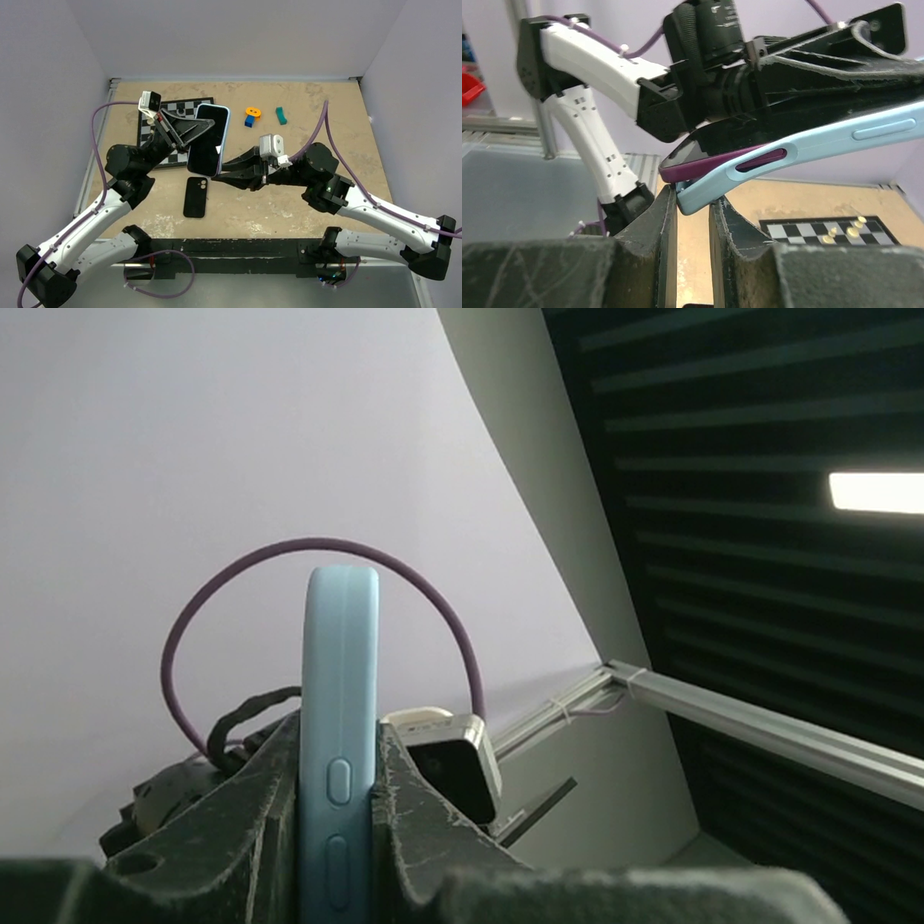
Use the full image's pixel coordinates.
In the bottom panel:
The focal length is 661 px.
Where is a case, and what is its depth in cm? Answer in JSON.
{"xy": [341, 647], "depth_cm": 10.7}
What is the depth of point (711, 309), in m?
1.96
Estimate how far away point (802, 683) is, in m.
2.40
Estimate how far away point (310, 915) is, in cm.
9.7
